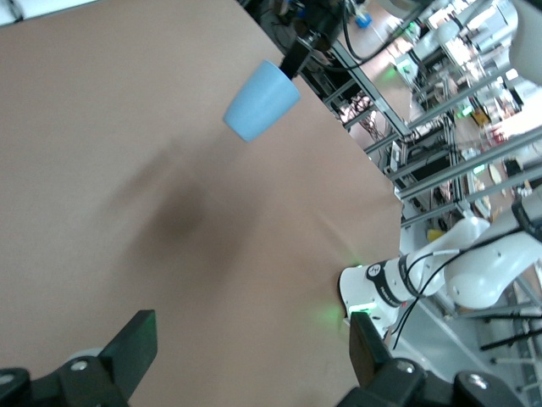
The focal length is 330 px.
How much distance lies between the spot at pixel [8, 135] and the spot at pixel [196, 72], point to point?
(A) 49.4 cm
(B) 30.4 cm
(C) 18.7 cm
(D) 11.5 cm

(A)

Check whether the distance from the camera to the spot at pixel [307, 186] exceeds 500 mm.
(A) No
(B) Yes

(B)

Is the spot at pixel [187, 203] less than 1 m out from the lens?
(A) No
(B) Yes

(B)

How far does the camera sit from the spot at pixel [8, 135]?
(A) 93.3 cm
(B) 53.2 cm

(B)

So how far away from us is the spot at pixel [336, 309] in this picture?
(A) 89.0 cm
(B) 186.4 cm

(A)

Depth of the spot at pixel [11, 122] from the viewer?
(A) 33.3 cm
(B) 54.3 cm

(B)

